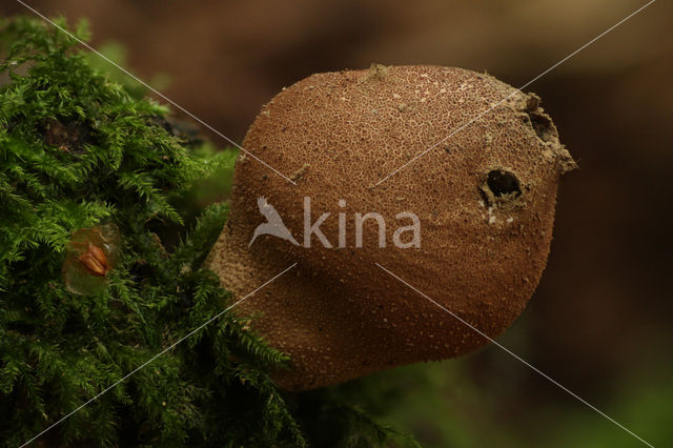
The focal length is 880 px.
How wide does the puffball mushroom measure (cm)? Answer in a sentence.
I'd put it at 3 centimetres.

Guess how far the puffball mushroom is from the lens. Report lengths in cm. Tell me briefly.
8 centimetres or so.

